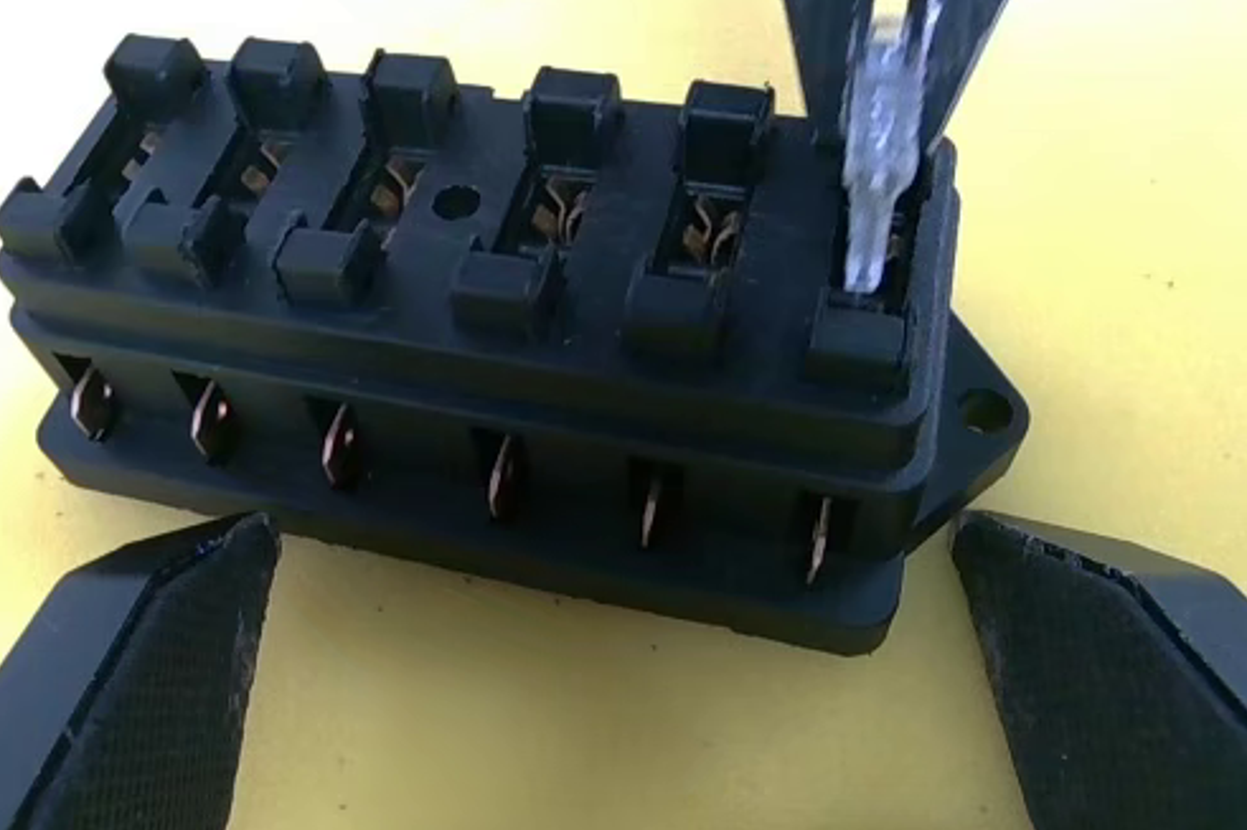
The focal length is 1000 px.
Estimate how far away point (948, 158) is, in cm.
9.1
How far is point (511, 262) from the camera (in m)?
0.09
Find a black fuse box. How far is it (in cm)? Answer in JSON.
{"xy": [539, 341], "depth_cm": 8.8}
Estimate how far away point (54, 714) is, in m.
0.06
